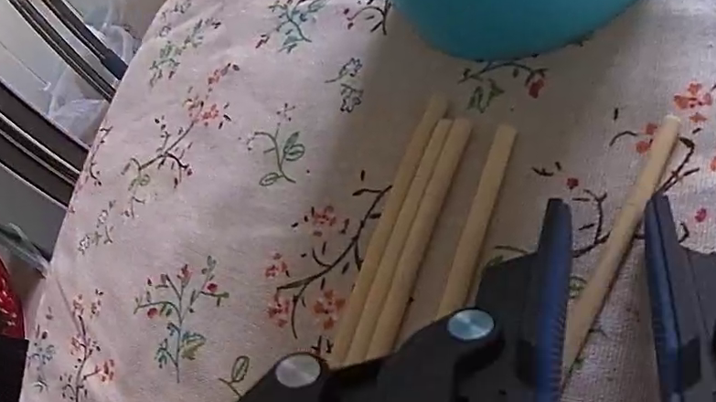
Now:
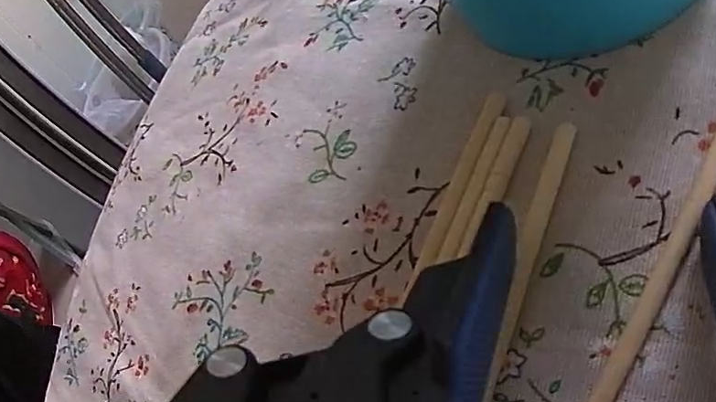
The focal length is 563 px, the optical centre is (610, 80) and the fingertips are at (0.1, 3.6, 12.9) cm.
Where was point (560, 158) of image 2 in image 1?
[499, 160]
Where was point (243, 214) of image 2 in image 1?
[197, 217]
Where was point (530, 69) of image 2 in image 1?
[472, 70]
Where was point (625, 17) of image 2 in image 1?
[564, 17]
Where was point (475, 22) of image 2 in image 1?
[417, 23]
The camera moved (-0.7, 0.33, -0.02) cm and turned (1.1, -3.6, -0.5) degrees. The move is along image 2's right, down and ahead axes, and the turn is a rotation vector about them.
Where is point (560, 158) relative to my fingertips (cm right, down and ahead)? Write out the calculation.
Same point in image 1: (499, 160)
Lens distortion: small
With the camera's turn undone = (499, 160) rotated by (-1.1, 3.6, 0.5) degrees = (534, 169)
Disparity in x = 534 − 560 = -26 px
Pixels from centre = 534 − 610 = -76 px
Depth = (focal length × move right − pixels from centre × move ahead) ÷ disparity = (563 × (-0.7) − (-76) × (-0.02)) ÷ (-26) = (-394.1 − 1.52) ÷ (-26) = -395.62 ÷ (-26) = 15.2 cm
Right of the camera = (x − centre x) × depth ÷ focal length = (560 − 610) × 15.2 ÷ 563 = -1.3 cm
Down from the camera = (y − centre y) × depth ÷ focal length = (158 − 80) × 15.2 ÷ 563 = 2.1 cm
Offset = (right, down, depth) − fingertips = (-1.3, 2.1, 15.2) − (0.1, 3.6, 12.9) = (-1.4, -1.5, 2.3) cm
Would closing now pinch that exact spot? no
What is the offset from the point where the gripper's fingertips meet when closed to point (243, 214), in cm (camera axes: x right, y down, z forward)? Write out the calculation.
Same point in image 1: (197, 217)
Lens distortion: too large to triangulate
Estimated depth ≈ 16.9 cm
Right of the camera ≈ -13.4 cm
Down from the camera ≈ 4.9 cm
Offset = (right, down, depth) − fingertips = (-13.4, 4.9, 16.9) − (0.1, 3.6, 12.9) = (-13.5, 1.3, 4.0) cm
Would closing now pinch that exact spot? no
